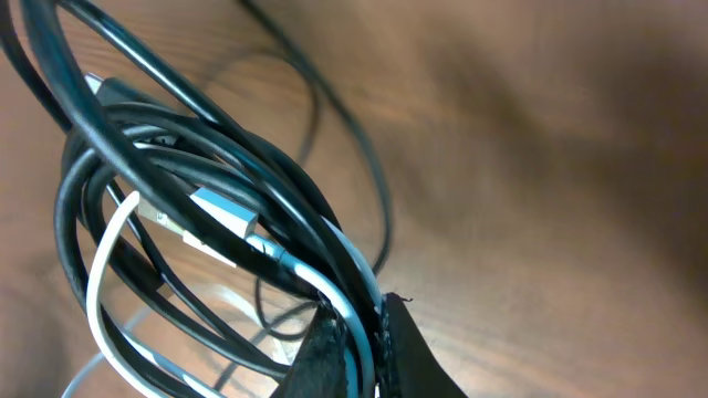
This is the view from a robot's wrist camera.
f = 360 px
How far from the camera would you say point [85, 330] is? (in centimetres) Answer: 35.1 cm
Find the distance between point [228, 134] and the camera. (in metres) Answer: 0.095 m
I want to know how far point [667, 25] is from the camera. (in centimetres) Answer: 26.3 cm
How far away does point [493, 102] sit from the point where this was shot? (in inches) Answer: 11.3 in
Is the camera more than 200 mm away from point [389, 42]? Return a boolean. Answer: True
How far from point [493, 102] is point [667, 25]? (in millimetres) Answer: 132 mm
